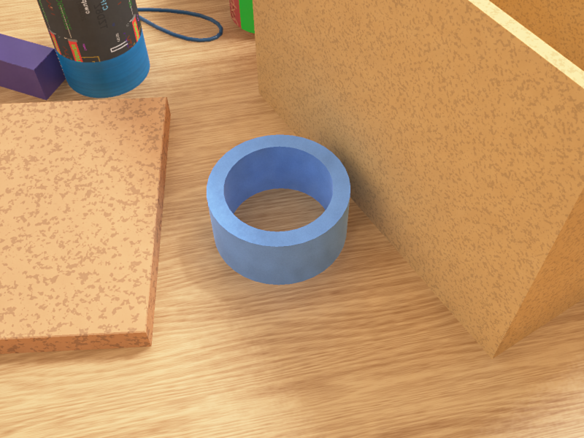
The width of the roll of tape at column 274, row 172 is 4 inches.
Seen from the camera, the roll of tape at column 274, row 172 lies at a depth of 20 inches.
